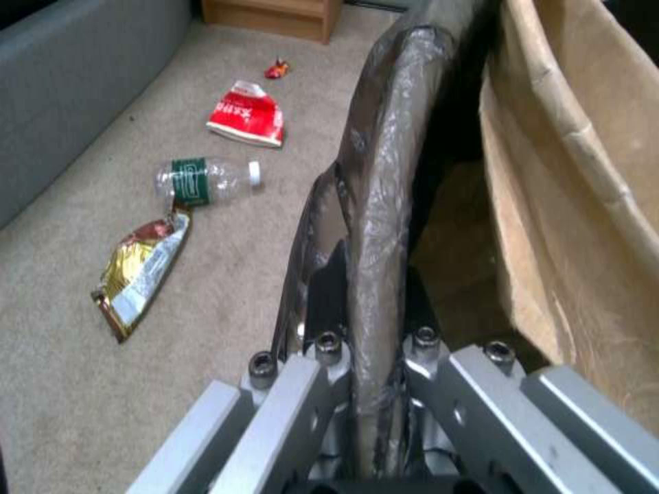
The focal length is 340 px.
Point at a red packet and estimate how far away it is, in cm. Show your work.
Position in the image: (248, 115)
Endpoints: (217, 104), (283, 121)
Span in pixels = sqrt((283 - 217)**2 + (121 - 104)**2) = 68 px
Physical span ~ 15.7 cm
Depth = focal length * physical span / span in pixels = 340 * 15.7 / 68 = 78.5 cm
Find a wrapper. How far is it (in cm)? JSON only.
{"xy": [141, 261], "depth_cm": 49.2}
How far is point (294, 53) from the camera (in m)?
1.00
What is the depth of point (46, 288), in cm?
48.7
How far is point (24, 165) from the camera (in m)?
0.56
